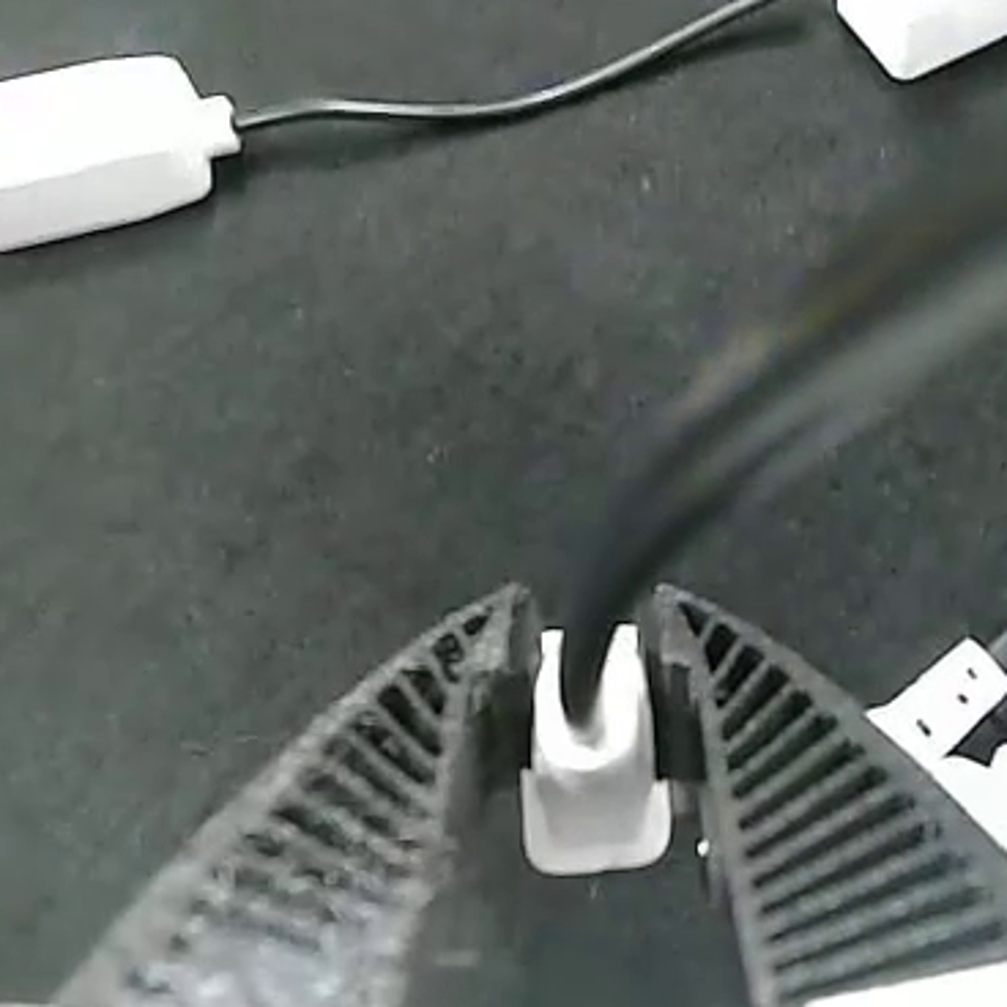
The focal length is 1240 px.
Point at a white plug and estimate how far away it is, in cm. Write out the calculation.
Position in the image: (97, 143)
Edges: (70, 68), (106, 225)
Size in pixels = √((106 - 70)² + (225 - 68)²) = 161 px
Physical size ≈ 3.4 cm
Depth = focal length · physical size / size in pixels = 1240 · 3.4 / 161 = 26.2 cm
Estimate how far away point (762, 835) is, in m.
0.10
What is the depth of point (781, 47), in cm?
27.4
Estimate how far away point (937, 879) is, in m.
0.09
